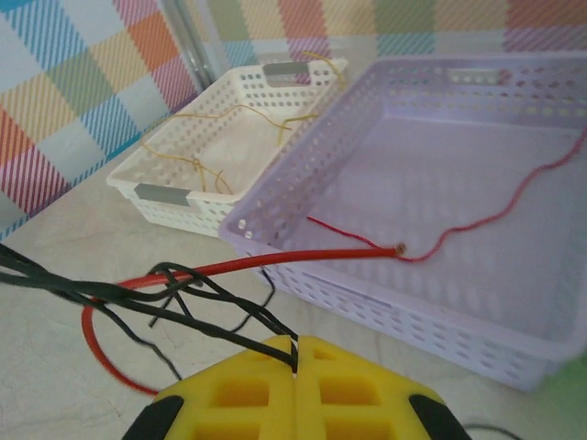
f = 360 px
Weighing the point at x=302, y=350 against the point at x=63, y=137 for camera distance, the nearer is the point at x=302, y=350.
Judging by eye, the point at x=269, y=182 is 0.345 m from the camera.
Measured in 3D, the distance from the point at x=581, y=139 to the point at x=63, y=137 is 0.762 m.
